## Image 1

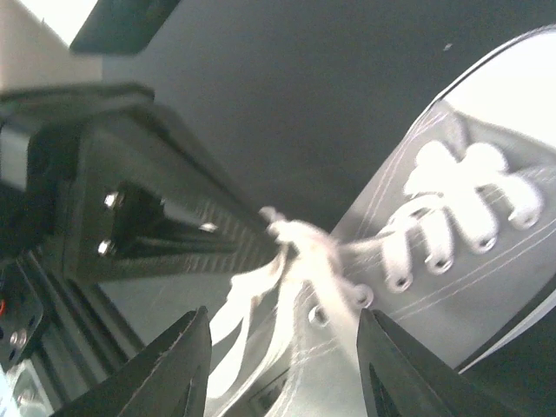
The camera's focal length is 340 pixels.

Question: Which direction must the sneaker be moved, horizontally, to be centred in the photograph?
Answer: left

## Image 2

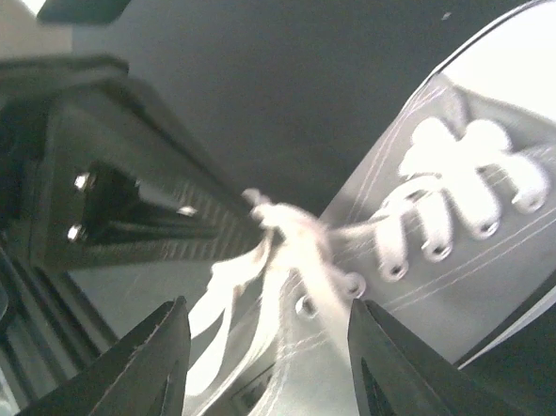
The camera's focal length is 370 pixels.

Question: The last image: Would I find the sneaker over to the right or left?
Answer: right

